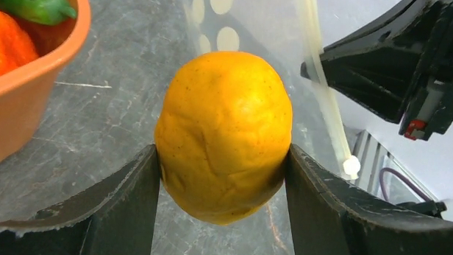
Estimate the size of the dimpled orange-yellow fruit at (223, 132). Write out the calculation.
Real size ≈ 7.0 cm
Edges: (206, 221), (239, 52)
Size in pixels = √((239 - 206)² + (221 - 52)²) = 172 px
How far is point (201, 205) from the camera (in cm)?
12.5
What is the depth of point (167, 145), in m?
0.124
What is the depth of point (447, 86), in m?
0.167
